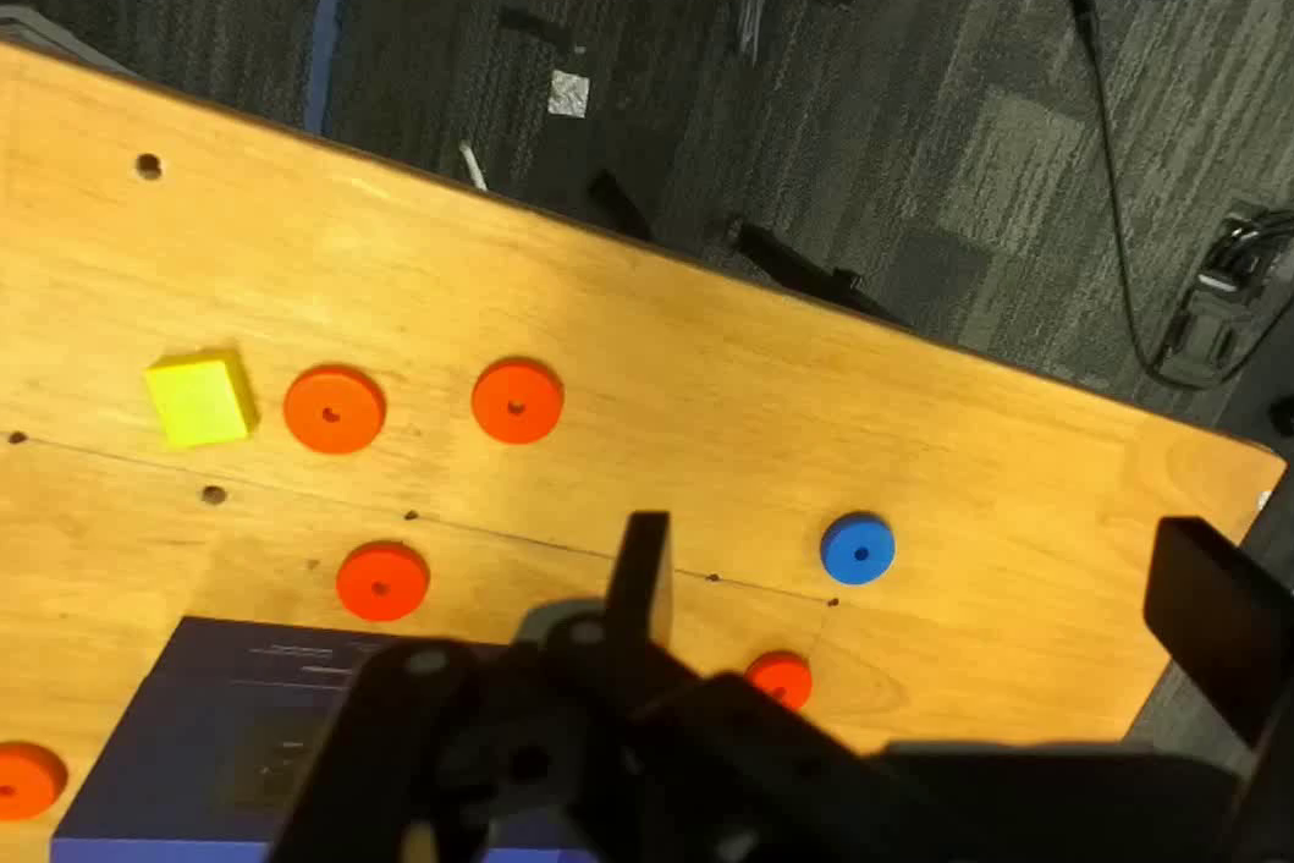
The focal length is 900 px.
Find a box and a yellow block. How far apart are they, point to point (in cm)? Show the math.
Box: pixel (194, 742), depth ≈ 32.9 cm
Yellow block: pixel (199, 402), depth ≈ 33.8 cm
Difference across the image ≈ 12.5 cm
Depth difference = 33.8 - 32.9 = 0.9 cm
Total distance = sqrt(difference across the image^2 + depth difference^2) = sqrt(12.5^2 + 0.9^2) = 12.5 cm
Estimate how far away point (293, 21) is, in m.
1.044
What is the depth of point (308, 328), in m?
0.352
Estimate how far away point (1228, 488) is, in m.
0.491
